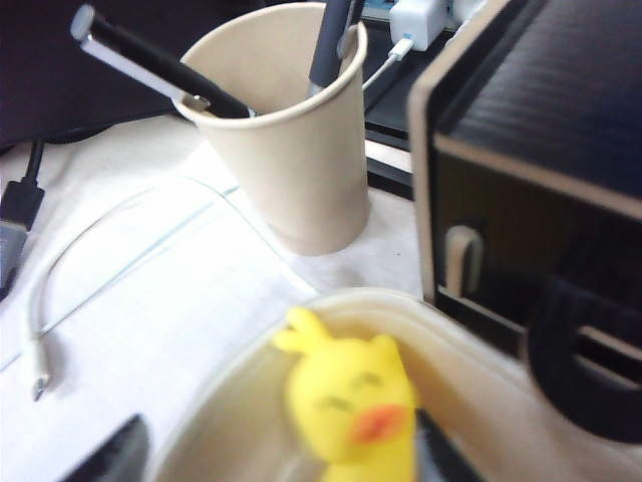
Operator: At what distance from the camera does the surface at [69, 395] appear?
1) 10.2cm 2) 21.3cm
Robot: 2
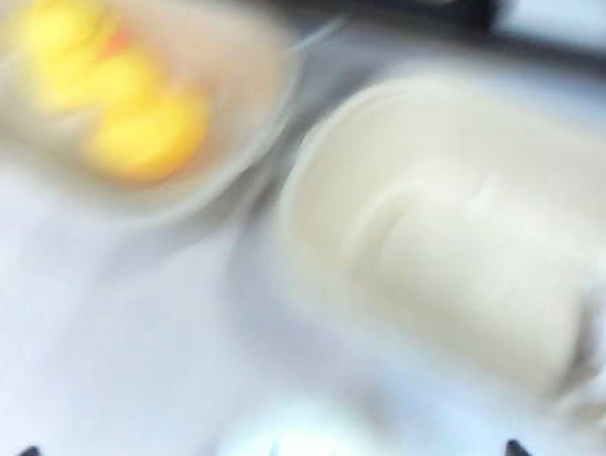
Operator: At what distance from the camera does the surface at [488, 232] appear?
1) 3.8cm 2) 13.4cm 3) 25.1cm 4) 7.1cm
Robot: 3
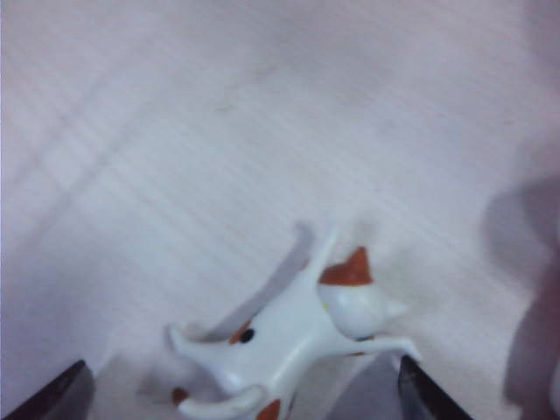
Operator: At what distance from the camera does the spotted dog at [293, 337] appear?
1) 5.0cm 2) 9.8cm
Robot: 2
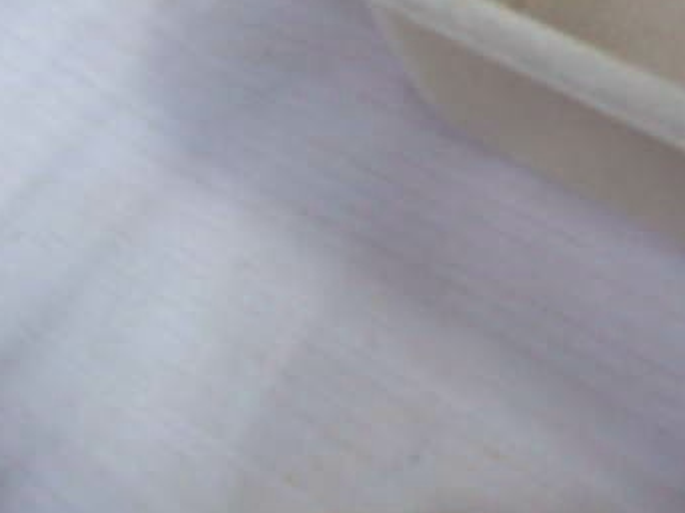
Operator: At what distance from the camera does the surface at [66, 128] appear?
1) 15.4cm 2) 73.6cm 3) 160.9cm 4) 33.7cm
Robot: 1
